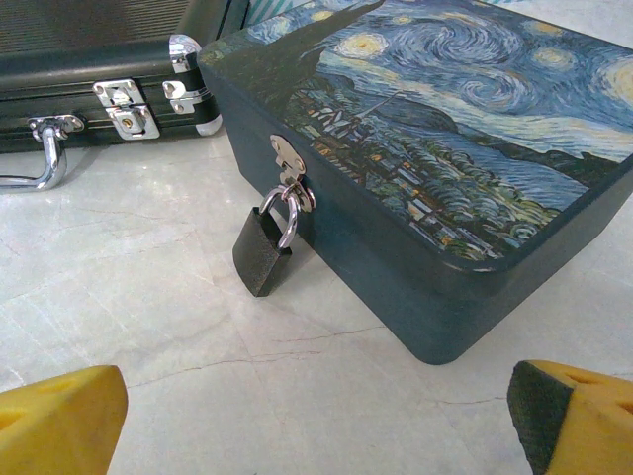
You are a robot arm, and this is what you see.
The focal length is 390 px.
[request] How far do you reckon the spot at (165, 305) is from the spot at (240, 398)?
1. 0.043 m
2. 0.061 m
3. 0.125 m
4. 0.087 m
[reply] 2.
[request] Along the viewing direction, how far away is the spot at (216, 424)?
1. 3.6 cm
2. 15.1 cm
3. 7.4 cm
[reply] 2.
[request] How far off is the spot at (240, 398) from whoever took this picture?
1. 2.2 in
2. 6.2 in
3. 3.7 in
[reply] 2.
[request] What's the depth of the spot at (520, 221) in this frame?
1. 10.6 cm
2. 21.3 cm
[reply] 1.
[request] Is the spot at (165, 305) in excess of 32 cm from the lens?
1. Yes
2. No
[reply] 2.
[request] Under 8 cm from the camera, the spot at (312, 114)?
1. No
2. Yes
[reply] 1.
